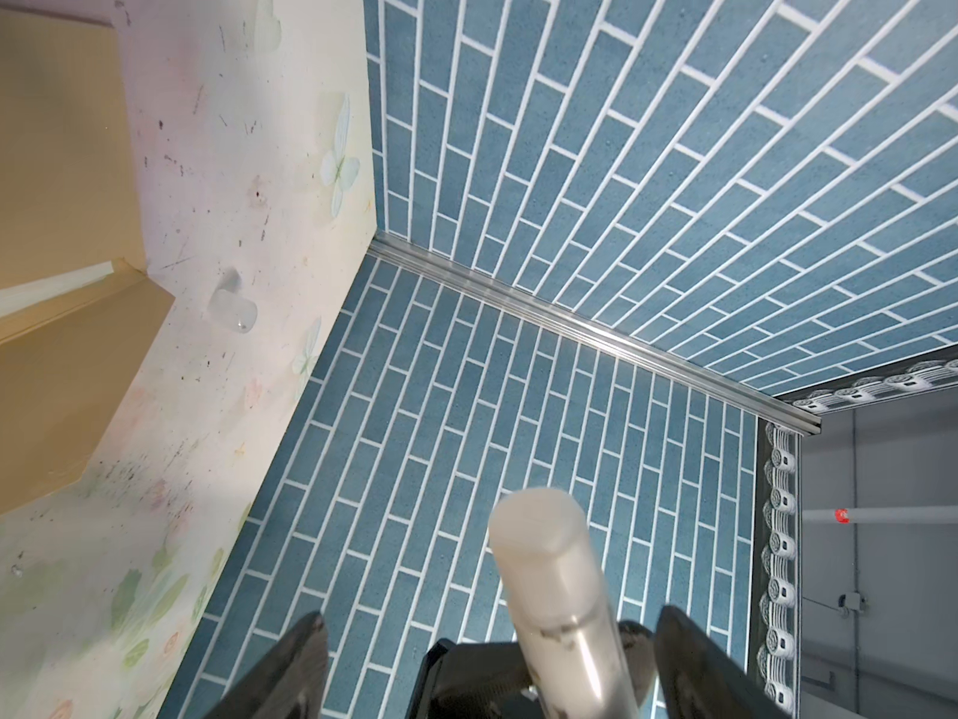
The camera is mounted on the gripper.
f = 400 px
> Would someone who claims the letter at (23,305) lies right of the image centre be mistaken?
Yes.
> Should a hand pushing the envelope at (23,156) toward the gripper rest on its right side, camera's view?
No.
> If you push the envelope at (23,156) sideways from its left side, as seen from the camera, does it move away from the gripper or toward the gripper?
Toward the gripper.
